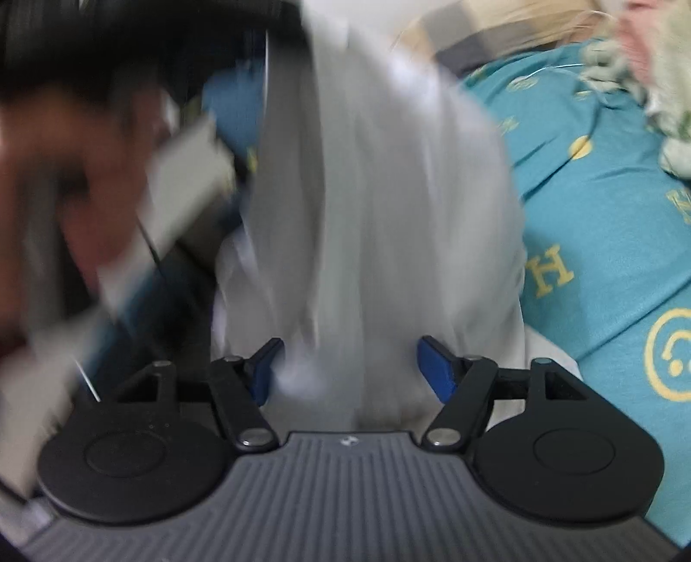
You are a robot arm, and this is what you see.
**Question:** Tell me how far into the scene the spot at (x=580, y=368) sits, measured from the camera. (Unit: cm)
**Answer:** 18.2 cm

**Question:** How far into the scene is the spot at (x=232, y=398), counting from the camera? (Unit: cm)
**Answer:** 7.1 cm

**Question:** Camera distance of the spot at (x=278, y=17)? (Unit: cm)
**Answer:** 9.9 cm

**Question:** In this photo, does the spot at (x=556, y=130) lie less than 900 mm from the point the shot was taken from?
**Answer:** Yes

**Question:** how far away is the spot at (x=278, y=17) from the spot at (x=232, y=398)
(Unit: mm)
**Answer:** 138 mm

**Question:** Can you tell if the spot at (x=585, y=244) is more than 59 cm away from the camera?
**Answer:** No

